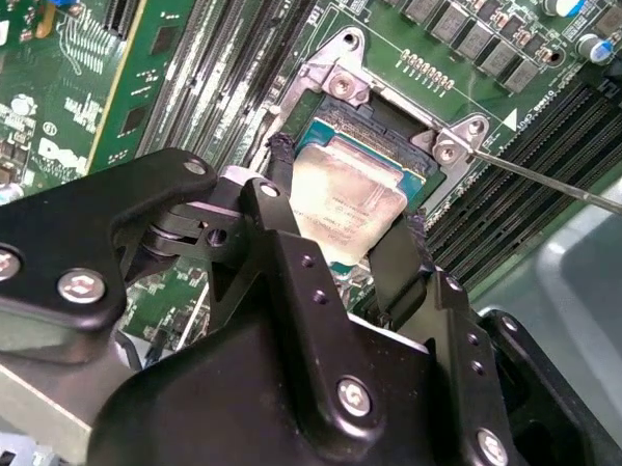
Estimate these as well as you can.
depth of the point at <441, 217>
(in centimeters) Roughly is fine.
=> That's 18 centimeters.
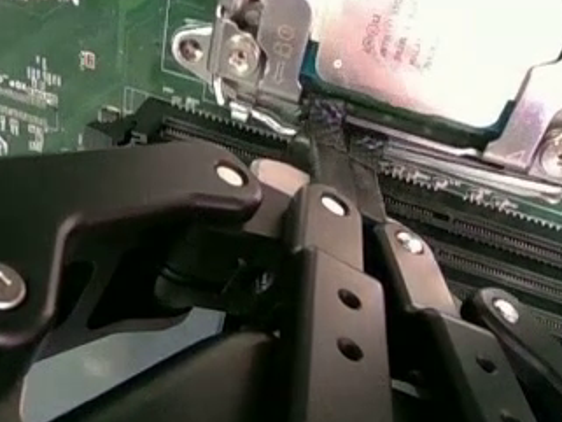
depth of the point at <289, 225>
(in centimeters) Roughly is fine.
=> That's 11 centimeters.
